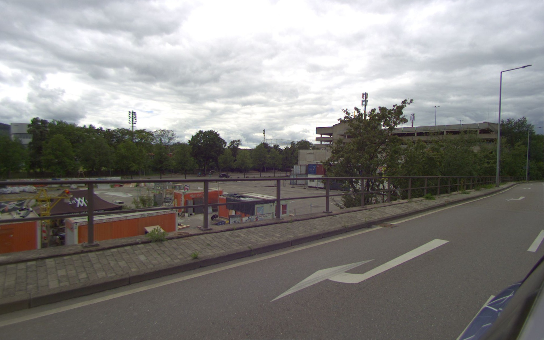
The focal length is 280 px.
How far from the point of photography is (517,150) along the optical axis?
52.2 metres

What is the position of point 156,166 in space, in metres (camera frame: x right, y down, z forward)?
(-31.36, -0.18, 78.63)

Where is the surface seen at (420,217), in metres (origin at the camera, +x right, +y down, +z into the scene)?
(4.84, 1.57, 8.97)

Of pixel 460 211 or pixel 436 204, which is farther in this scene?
pixel 436 204

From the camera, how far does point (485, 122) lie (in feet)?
250

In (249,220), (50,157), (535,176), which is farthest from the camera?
(535,176)

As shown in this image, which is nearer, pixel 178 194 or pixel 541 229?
pixel 541 229

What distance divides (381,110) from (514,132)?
287 feet

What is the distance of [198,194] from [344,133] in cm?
2329

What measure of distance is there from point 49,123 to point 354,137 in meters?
92.9

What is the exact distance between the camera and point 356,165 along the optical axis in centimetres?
1764

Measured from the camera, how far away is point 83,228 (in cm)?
1559

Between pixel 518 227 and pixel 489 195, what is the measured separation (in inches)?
520

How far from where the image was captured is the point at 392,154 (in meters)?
18.8

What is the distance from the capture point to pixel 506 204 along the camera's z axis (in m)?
12.7

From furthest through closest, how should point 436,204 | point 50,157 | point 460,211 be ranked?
point 50,157 → point 436,204 → point 460,211

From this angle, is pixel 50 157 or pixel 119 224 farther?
pixel 50 157

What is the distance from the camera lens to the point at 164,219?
743 inches

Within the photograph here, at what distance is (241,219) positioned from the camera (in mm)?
23013

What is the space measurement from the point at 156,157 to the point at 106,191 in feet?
80.9

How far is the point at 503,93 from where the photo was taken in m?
27.5

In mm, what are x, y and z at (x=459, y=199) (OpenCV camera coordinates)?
(9408, 1539, 13811)

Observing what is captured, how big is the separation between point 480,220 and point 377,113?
8625 millimetres
